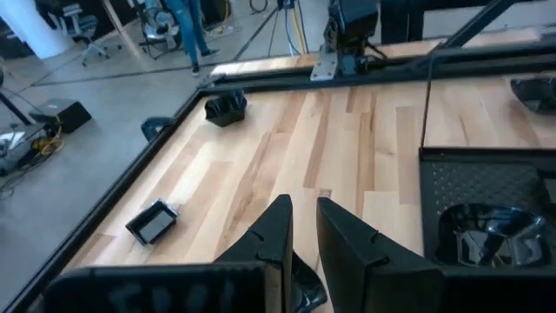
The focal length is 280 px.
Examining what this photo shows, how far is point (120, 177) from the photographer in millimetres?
510

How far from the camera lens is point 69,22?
4.08 m

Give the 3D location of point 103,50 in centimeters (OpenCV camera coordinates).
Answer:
(-281.6, -172.1, 443.5)

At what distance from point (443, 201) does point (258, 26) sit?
396.4cm

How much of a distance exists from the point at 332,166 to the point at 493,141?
0.740ft

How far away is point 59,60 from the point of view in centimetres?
455.3

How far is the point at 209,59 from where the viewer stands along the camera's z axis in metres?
3.35

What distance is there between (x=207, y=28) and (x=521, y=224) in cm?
462.5

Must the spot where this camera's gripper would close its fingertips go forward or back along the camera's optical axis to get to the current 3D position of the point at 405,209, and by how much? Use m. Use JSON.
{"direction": "forward", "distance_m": 0.235}

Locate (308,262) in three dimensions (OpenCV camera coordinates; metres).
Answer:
(0.033, 0.119, 0.324)

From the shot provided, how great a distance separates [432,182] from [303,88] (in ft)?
1.13

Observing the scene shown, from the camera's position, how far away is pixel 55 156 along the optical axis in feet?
8.17

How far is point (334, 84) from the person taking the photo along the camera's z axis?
1.935ft

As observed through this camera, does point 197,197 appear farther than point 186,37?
No

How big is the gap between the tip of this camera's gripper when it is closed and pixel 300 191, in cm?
29.8

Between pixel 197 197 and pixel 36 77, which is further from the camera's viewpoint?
pixel 36 77

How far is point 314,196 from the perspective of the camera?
39.4 centimetres

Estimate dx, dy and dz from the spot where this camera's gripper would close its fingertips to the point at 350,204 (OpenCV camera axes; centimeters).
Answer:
(8.2, 4.1, 26.0)

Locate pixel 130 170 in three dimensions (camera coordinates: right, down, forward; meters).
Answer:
(-0.279, 0.022, 0.520)

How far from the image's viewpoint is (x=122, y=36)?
4547 millimetres

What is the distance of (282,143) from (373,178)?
173mm

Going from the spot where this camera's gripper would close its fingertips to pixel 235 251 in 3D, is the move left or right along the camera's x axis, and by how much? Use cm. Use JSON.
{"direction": "left", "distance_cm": 2.0}

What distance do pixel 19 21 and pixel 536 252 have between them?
5.86 meters

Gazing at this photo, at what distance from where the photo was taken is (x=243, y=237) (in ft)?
0.23

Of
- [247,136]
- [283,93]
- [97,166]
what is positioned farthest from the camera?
[97,166]

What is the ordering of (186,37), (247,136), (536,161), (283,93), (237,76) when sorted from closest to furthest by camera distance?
(536,161)
(247,136)
(283,93)
(237,76)
(186,37)

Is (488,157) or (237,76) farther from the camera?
(237,76)
